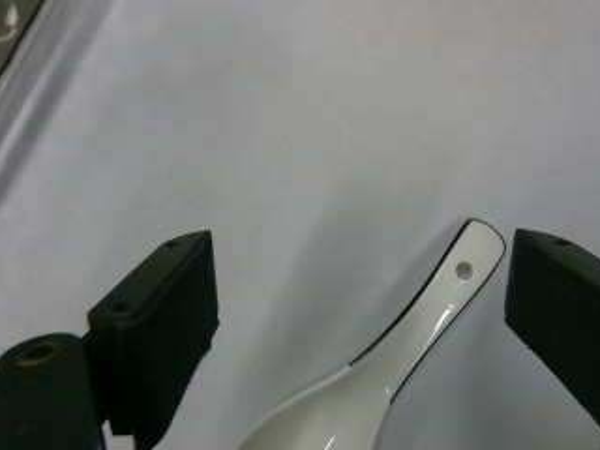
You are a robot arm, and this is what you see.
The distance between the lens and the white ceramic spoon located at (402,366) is 6 inches.
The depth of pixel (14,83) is 6 inches.
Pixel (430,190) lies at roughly 6 inches from the camera.
